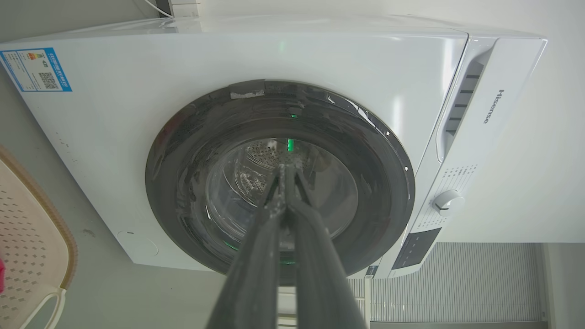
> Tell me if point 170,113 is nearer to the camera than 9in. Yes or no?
No
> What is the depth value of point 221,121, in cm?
Close to 33.2cm.
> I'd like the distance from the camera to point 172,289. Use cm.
Depth: 88.2cm.
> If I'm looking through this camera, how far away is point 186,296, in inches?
Around 38.6in.
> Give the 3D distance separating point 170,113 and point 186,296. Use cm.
I'd say 97.1cm.
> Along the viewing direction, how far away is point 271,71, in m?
0.312m or so.
